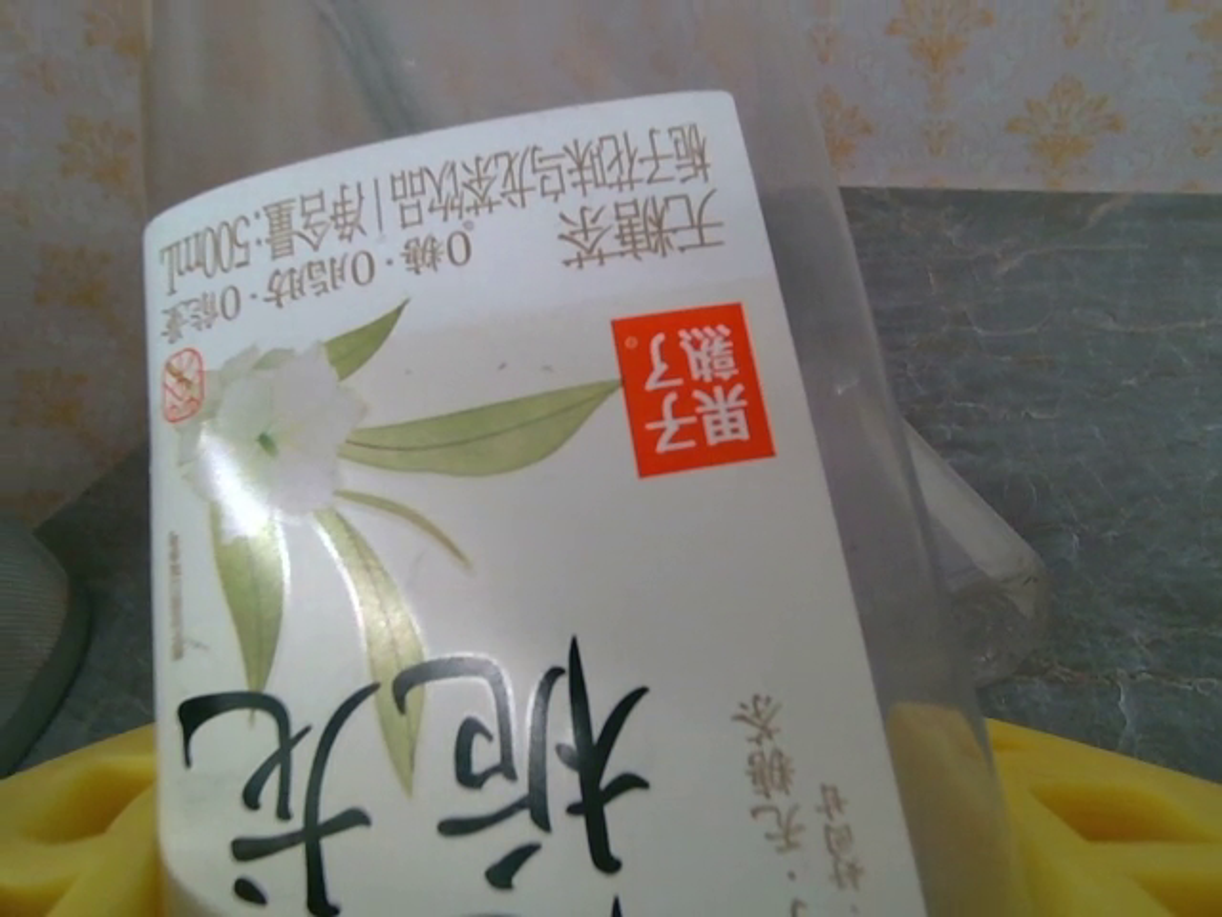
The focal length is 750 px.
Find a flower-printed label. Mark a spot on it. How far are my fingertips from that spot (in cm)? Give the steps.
Where the fingertips would meet: at (621, 733), depth ≈ 9.3 cm
Flower-printed label: at (510, 648), depth ≈ 5.5 cm
Forward = object depth - fingertip depth = 5.5 - 9.3 = -3.8 cm
Right of the fingertips ≈ -0.8 cm
Down from the fingertips ≈ -2.1 cm
Straight-line distance = √(forward² + right² + down²) = √((-3.8)² + (-0.8)² + (-2.1)²) = 4.4 cm
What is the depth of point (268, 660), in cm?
5.6
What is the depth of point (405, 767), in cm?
5.3
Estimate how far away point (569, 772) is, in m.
0.053
